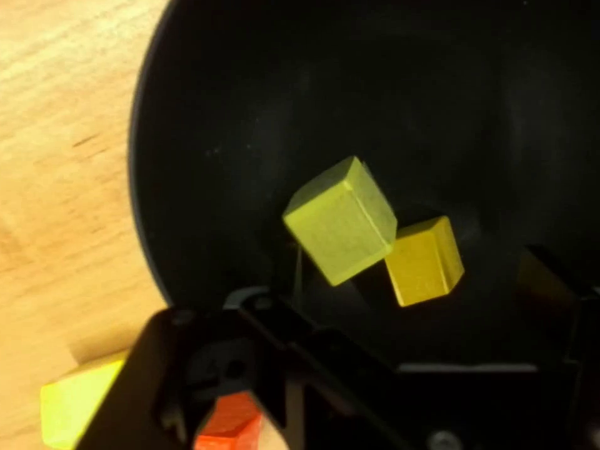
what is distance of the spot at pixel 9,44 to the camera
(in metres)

about 0.179 m

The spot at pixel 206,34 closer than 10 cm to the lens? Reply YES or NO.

NO

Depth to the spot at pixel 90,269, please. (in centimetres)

about 21.0 cm

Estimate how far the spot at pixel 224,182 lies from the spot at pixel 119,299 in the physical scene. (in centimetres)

about 8.8 cm

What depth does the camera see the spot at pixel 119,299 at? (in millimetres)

about 215 mm

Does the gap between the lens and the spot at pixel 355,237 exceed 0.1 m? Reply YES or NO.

YES

